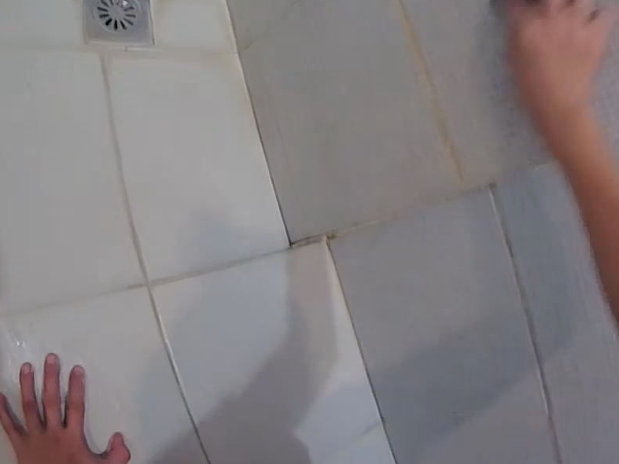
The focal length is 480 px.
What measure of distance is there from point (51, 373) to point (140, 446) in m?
0.126

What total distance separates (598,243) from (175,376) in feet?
1.518

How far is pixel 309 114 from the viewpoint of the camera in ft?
2.015

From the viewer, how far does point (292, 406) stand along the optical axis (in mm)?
623

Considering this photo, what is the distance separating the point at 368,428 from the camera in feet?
2.277

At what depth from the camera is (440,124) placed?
1.595 feet

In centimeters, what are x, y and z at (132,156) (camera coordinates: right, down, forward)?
(-21.9, -8.8, 55.9)

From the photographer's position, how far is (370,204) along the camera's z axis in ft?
1.895

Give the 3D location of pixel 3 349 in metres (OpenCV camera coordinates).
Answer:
(-0.315, 0.127, 0.413)

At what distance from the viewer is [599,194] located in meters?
0.321

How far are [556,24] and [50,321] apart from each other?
1.841ft

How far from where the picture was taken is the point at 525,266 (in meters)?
0.518

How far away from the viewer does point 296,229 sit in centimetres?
68.1

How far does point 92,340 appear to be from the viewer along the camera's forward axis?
0.483 meters

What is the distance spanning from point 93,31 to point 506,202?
57.0 centimetres

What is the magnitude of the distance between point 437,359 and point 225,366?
27.6 centimetres

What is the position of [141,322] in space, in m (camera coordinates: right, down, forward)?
(-0.194, 0.107, 0.529)
